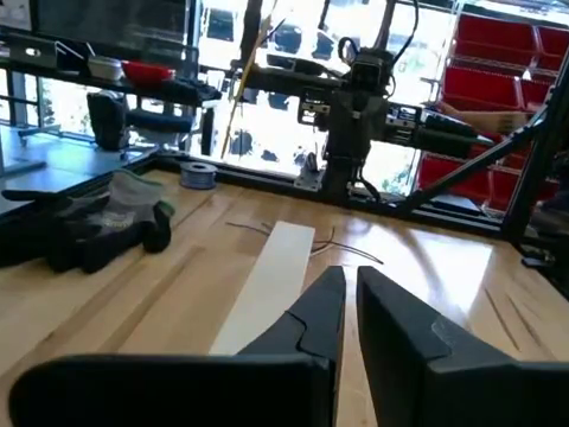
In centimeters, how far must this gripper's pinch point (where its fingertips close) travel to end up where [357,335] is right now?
29.2

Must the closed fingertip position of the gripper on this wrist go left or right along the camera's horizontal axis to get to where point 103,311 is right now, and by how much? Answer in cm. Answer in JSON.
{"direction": "left", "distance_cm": 18.2}

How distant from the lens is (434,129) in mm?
1087

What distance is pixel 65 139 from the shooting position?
351.5 cm

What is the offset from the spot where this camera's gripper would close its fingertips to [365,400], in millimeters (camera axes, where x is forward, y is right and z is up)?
(192, 46, -129)

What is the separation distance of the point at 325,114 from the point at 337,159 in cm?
14.4

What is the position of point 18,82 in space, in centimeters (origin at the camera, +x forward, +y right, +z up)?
(330.4, -216.0, 106.8)

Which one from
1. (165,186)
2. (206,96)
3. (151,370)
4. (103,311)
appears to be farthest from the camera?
(206,96)

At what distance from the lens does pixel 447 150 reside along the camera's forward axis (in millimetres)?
1091

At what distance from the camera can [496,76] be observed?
265.3cm

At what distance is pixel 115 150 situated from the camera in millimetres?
3238

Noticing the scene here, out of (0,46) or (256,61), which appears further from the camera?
(0,46)

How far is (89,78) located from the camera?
2253 millimetres

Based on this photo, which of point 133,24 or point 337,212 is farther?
point 133,24

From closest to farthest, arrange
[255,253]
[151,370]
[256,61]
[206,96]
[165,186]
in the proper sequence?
[151,370] < [255,253] < [165,186] < [256,61] < [206,96]

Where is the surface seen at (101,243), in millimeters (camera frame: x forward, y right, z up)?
(444, -203, -34)

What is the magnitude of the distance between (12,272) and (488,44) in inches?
123.47

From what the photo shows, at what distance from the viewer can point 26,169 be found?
9.422 feet

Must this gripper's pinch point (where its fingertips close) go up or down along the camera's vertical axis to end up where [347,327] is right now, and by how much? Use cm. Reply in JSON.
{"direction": "down", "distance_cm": 9.7}

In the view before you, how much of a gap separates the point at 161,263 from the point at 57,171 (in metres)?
2.922

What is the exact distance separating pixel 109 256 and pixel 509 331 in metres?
0.471

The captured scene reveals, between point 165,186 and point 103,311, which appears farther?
point 165,186

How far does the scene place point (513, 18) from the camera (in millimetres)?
2694

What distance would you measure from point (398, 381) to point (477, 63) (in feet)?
10.402

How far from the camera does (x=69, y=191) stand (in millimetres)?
584

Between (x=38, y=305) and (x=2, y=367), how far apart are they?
7.4 centimetres

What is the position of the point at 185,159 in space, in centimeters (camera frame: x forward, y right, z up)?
(85.8, -21.3, 11.7)
